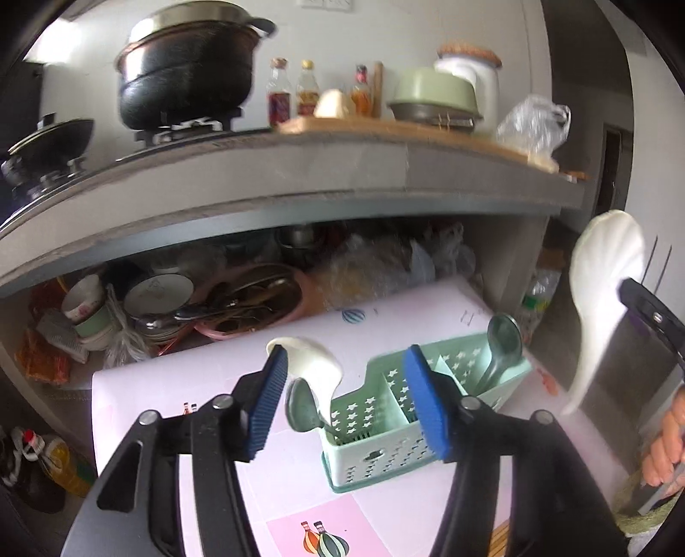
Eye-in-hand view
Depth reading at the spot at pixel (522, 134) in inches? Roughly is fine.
16 inches

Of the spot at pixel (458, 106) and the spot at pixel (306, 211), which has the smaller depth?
the spot at pixel (306, 211)

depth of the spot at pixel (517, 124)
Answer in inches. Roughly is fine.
16 inches

